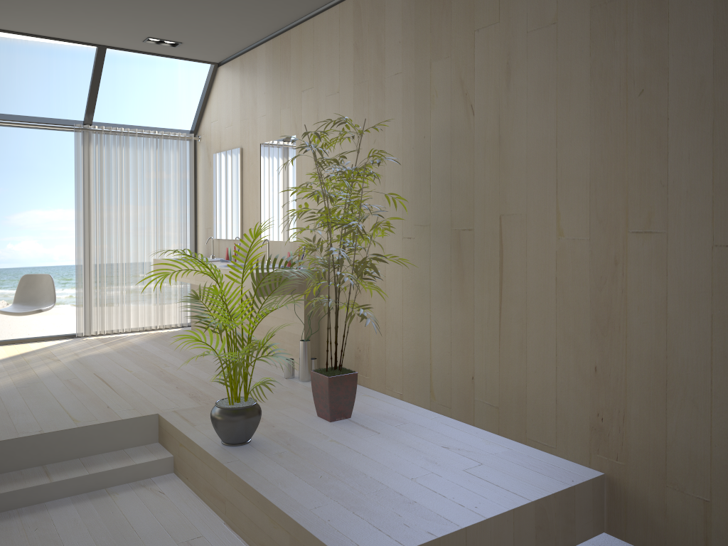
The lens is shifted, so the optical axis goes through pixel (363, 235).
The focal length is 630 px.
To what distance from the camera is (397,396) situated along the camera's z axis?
4044mm

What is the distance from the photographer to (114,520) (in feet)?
9.65

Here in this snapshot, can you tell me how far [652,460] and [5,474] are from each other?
3139 mm

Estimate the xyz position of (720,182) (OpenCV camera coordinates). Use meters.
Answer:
(1.36, -0.20, 2.40)

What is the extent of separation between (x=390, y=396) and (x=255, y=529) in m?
1.59

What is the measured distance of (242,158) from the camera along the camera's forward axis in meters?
5.94

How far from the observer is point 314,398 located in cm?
366

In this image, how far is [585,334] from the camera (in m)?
2.90

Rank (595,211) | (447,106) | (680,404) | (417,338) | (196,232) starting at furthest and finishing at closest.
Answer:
(196,232) > (417,338) > (447,106) > (595,211) > (680,404)

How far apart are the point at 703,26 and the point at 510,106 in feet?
3.24

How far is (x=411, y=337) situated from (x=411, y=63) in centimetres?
170

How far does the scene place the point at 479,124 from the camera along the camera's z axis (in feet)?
11.3

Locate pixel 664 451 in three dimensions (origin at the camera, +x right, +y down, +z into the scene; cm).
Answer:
(124, 89, 260)

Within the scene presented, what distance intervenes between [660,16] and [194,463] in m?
3.02

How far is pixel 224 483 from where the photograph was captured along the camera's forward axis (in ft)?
9.59

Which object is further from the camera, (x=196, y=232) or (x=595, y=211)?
(x=196, y=232)

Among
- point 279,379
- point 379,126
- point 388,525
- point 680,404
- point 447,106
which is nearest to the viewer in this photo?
point 388,525

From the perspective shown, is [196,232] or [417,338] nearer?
[417,338]

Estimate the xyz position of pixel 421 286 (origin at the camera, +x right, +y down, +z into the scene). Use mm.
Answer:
(350, 311, 3845)

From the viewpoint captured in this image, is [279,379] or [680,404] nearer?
[680,404]

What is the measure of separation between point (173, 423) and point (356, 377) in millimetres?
1058

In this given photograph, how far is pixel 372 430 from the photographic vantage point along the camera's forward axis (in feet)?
11.2

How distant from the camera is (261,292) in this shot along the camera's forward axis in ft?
11.0
